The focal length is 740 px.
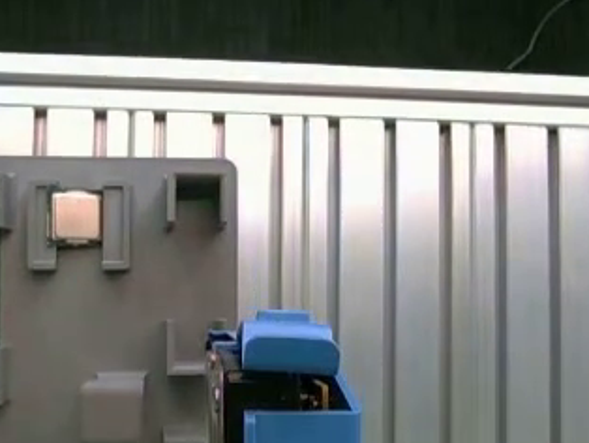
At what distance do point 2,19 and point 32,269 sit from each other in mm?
972

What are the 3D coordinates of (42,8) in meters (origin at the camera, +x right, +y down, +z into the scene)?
(-0.445, -0.375, 1.295)

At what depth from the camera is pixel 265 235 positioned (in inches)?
19.75

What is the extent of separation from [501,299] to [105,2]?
102.2 cm

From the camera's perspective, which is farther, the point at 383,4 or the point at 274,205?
the point at 383,4

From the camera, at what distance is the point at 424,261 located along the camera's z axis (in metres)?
0.520

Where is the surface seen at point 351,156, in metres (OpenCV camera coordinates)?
(0.038, -0.044, 0.519)

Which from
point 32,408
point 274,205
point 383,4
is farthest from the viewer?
point 383,4

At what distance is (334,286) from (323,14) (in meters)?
0.968

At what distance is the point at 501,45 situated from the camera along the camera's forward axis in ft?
4.710

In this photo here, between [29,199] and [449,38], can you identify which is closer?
[29,199]

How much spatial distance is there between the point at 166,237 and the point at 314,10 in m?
0.985

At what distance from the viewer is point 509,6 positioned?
1447 millimetres

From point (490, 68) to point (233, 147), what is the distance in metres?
1.032

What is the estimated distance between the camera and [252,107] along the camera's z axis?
20.09 inches

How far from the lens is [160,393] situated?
47.1 centimetres

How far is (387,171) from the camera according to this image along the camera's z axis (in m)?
0.524

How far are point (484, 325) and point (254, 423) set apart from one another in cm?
42.5

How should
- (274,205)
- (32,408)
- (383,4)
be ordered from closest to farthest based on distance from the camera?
1. (32,408)
2. (274,205)
3. (383,4)

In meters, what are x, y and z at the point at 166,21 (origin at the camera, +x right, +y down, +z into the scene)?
(-0.230, -0.354, 1.329)

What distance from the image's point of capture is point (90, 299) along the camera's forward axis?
46.8 centimetres

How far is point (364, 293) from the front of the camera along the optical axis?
510 millimetres

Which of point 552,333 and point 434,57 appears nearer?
point 552,333
